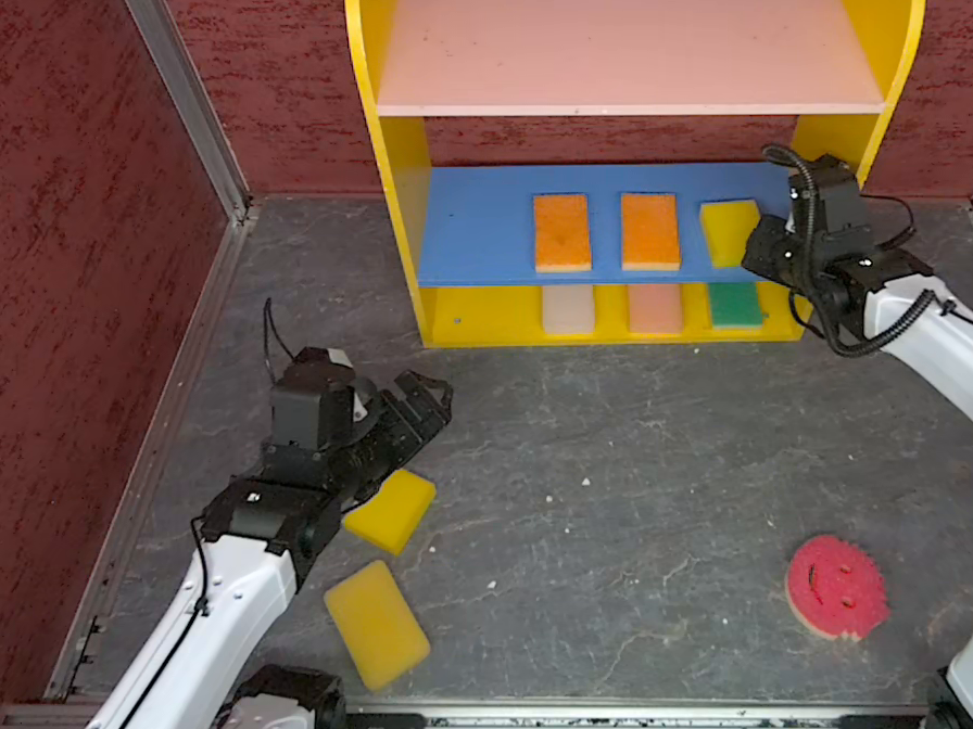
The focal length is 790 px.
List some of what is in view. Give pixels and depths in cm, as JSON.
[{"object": "salmon pink sponge", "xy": [656, 306], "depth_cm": 107.0}, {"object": "pink round smiley sponge", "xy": [834, 587], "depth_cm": 82.9}, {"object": "cream white sponge", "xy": [569, 306], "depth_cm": 106.0}, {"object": "large yellow sponge front", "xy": [383, 634], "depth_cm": 81.0}]
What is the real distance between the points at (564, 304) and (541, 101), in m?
0.373
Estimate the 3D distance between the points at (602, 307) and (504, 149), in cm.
30.4
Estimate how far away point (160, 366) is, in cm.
105.6
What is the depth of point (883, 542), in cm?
89.4
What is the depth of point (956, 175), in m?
1.242
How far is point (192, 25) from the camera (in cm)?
104.2
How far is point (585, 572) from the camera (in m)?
0.871
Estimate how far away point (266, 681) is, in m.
0.664
